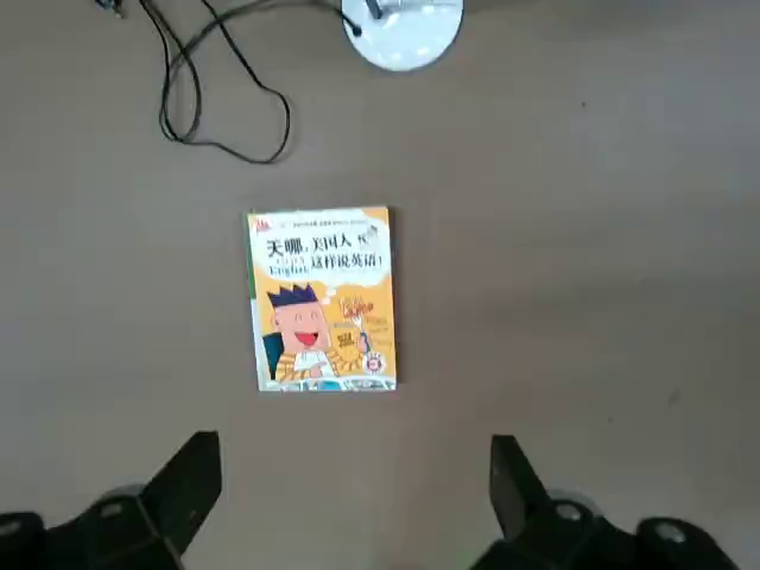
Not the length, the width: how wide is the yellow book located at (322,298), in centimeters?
Around 18.1cm
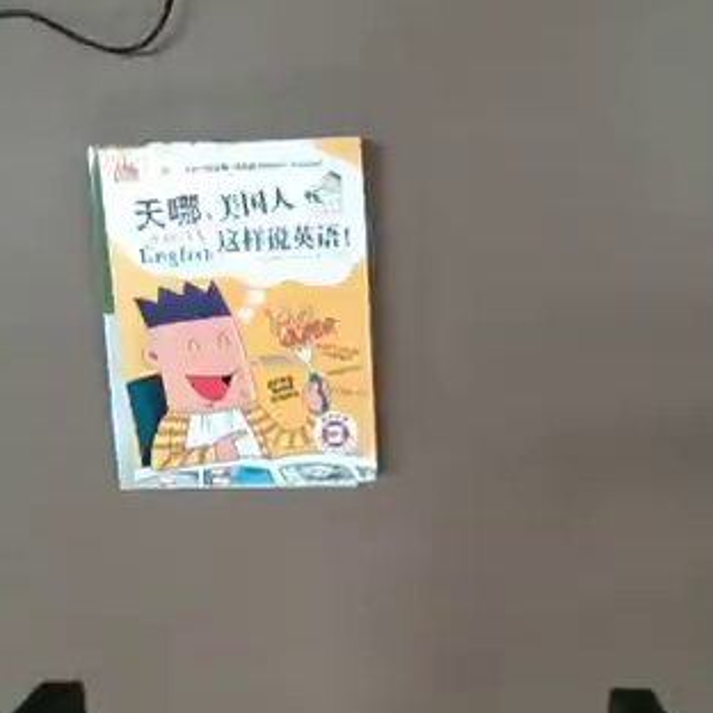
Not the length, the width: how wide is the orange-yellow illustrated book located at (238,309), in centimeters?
Around 18.1cm
